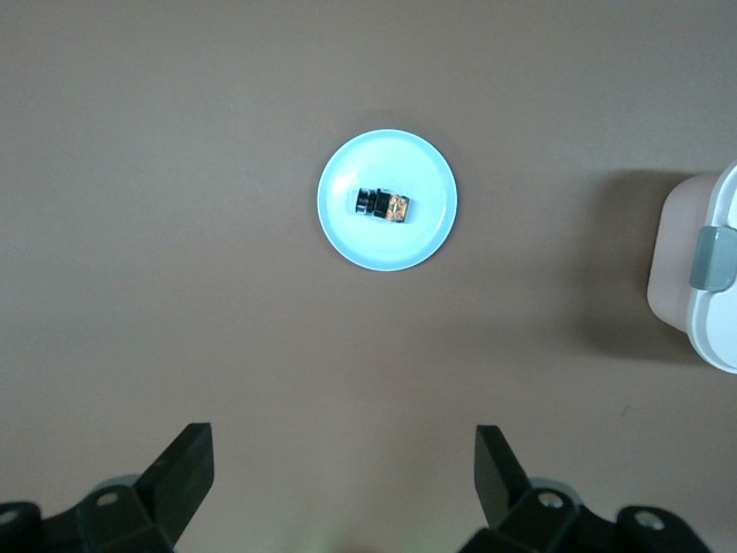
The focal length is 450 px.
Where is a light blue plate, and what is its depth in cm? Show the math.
Location: (395, 161)
Edge pixels: (386, 129), (386, 270)
Size in pixels = 270 - 129 = 141 px
True size ≈ 18.5 cm
Distance = focal length × true size / size in pixels = 450 × 18.5 / 141 = 59.0 cm
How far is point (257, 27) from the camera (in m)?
0.584
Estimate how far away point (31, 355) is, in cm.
67.7
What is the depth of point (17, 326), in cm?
67.1
